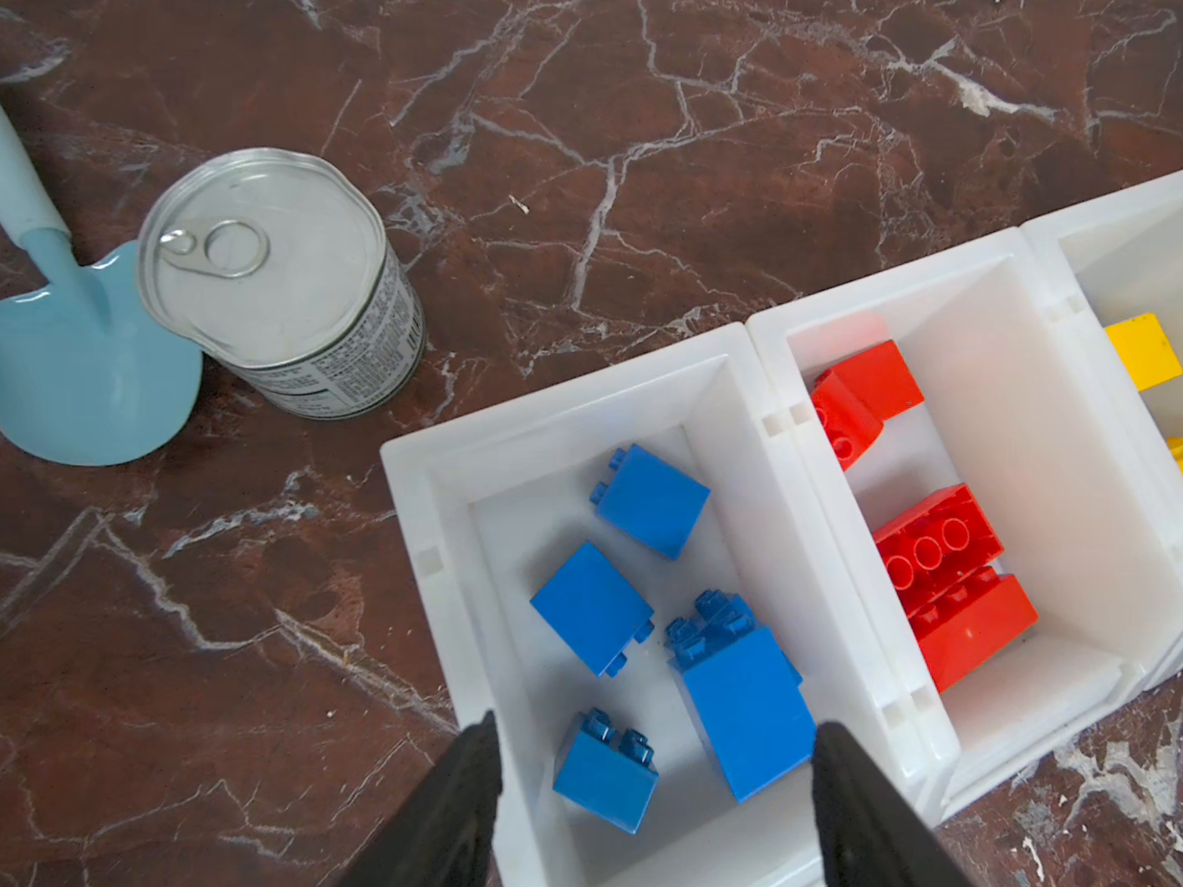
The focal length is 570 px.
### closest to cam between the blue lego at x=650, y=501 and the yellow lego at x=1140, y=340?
blue lego

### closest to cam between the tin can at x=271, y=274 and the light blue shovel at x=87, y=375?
tin can

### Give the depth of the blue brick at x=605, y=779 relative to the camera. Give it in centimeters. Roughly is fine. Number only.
19

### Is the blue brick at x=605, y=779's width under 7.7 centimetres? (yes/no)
Yes.

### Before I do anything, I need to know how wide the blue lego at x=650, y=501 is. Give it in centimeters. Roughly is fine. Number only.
4

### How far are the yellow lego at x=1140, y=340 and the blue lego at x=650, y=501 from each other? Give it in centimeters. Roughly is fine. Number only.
25

